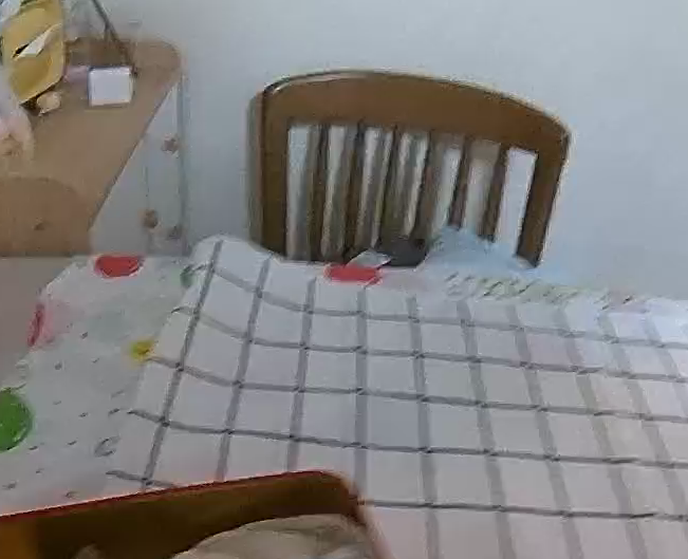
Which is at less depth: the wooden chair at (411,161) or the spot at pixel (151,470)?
The spot at pixel (151,470).
